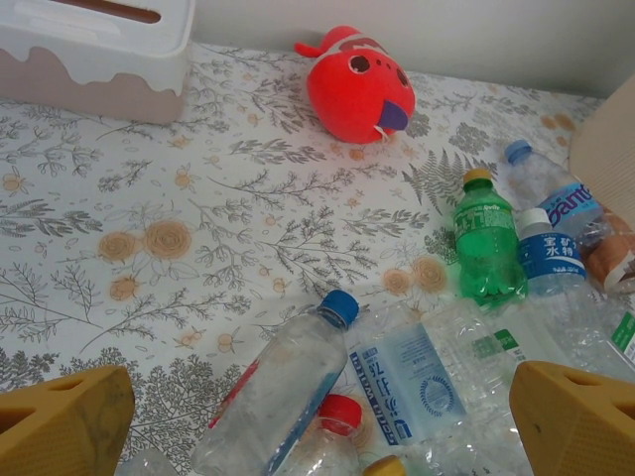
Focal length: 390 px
Q: If this photo were flipped upside down, would the blue label at pixel (546, 253) appear above the red plush toy at pixel (360, 91)?
A: no
B: yes
A: B
Q: Suppose the red plush toy at pixel (360, 91) and the blue label at pixel (546, 253) swapped spots. In the image, which side of the blue label at pixel (546, 253) would the red plush toy at pixel (360, 91) then be on: right or left?
A: left
B: right
A: B
Q: Suppose the image is rotated so its right edge becomes the top edge. Would the blue label at pixel (546, 253) be above or below the red plush toy at pixel (360, 91)?
A: below
B: above
A: B
